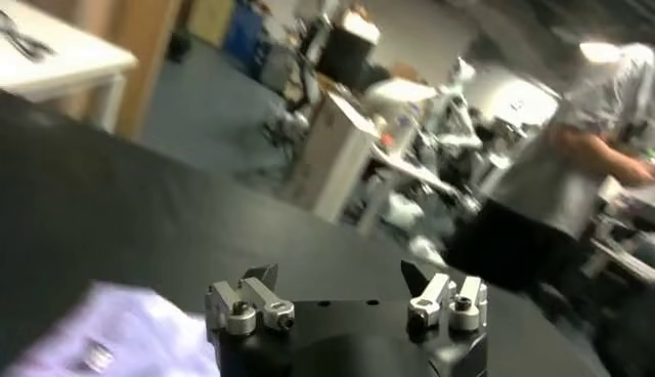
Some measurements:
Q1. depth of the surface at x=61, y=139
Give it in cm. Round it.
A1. The surface at x=61, y=139 sits about 48 cm away.

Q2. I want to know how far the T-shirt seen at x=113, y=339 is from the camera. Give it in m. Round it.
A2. Somewhere near 0.26 m.

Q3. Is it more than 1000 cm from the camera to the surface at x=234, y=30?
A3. no

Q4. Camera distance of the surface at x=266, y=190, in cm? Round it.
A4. Approximately 249 cm.

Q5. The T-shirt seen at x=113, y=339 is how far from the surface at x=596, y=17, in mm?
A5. Straight line: 6975 mm.

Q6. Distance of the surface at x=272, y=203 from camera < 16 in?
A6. no

